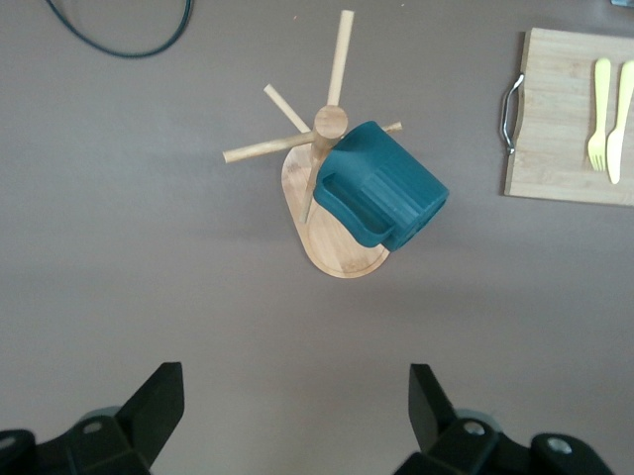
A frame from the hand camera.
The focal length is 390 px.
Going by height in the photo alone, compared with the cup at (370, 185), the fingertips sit lower.
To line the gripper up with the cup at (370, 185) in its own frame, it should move 5 centimeters right and 9 centimeters up.
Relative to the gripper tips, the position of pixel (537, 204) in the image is higher.
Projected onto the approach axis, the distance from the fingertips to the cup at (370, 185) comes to 16 centimeters.
